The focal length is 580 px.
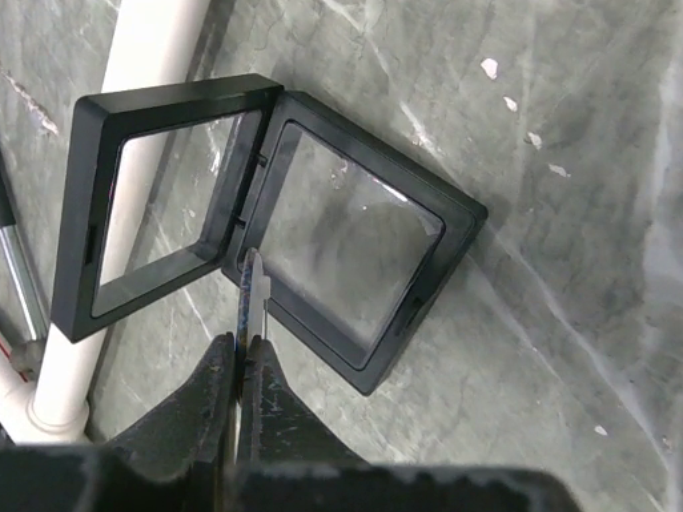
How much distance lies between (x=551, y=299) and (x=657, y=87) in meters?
0.053

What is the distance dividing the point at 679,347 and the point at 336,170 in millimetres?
98

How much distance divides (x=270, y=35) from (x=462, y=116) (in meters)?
0.066

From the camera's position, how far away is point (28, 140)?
27.3cm

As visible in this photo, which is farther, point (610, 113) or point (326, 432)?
point (610, 113)

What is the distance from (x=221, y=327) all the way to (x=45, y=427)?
0.451 feet

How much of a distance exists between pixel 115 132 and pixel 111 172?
0.010 m

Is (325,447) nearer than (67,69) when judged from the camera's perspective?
Yes

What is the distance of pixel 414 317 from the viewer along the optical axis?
0.166 m

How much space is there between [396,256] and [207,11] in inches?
4.02

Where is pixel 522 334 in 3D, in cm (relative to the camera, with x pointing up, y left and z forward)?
(-2.1, -4.7, 15.8)

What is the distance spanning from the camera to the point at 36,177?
278 millimetres

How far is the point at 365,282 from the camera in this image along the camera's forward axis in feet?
0.590

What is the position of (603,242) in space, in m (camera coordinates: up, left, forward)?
(0.003, -0.060, 0.142)

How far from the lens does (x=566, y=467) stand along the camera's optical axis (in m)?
0.161

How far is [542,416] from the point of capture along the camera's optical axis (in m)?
0.161

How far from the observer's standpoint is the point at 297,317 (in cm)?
19.1

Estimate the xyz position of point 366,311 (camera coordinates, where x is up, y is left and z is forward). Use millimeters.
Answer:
(-18, -7, 182)

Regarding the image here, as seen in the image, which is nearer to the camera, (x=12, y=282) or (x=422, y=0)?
(x=422, y=0)

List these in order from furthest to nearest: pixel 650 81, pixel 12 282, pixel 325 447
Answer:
pixel 12 282
pixel 650 81
pixel 325 447

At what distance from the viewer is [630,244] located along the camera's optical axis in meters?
0.139

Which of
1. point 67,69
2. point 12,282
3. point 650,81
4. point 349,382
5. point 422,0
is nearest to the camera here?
point 650,81

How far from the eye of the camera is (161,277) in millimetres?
180
